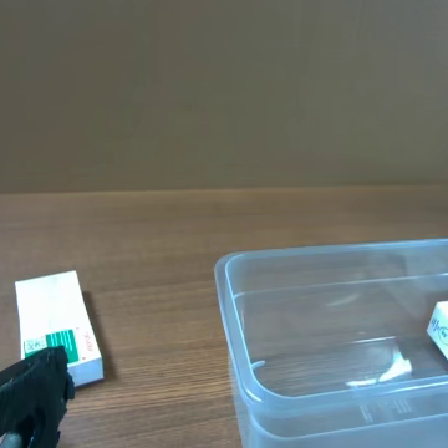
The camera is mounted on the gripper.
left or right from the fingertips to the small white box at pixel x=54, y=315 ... left
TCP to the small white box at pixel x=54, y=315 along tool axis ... 18 cm
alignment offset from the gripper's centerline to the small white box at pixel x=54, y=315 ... left 17 cm / down 13 cm
